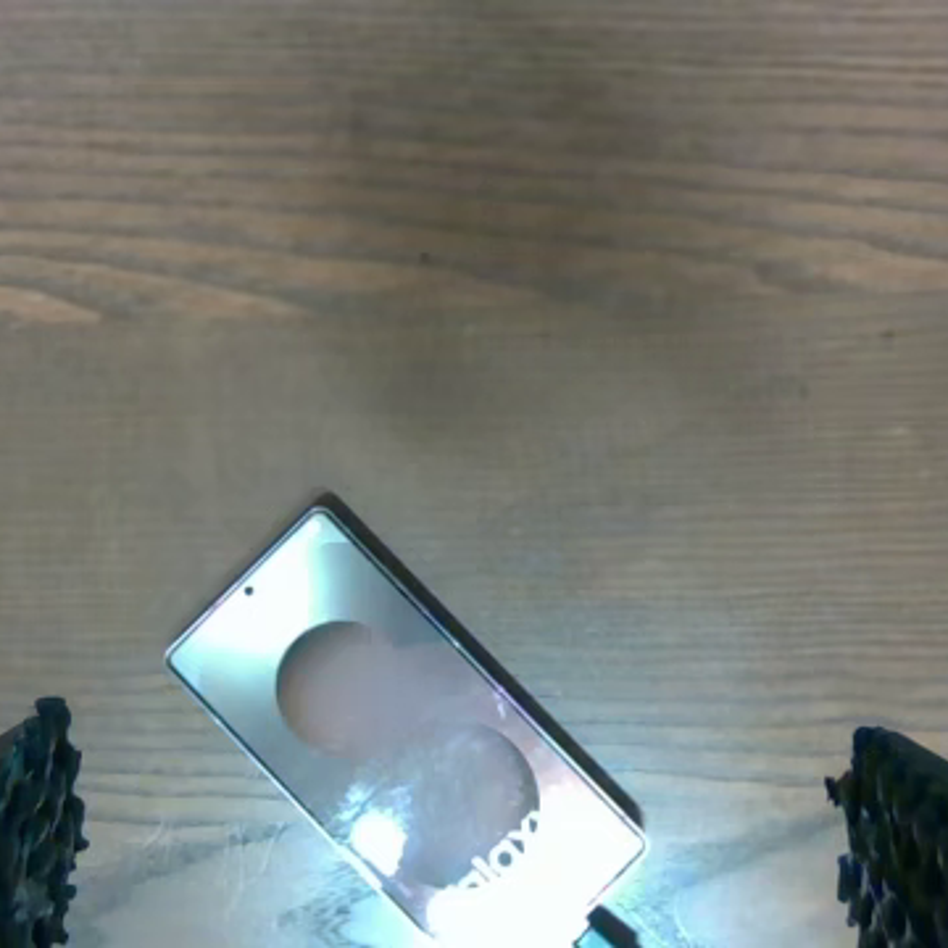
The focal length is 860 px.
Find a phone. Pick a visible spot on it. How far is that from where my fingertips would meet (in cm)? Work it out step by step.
Where the fingertips would meet: at (474, 778), depth ~ 9.5 cm
Phone: at (356, 693), depth ~ 30.1 cm
Forward = object depth - fingertip depth = 30.1 - 9.5 = 20.6 cm
Right of the fingertips ~ -4.3 cm
Down from the fingertips ~ 4.3 cm
Distance = sqrt(forward**2 + right**2 + down**2) = sqrt(20.6**2 + (-4.3)**2 + 4.3**2) = 21.5 cm
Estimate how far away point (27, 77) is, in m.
0.318
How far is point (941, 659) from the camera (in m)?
0.306
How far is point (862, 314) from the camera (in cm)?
31.6
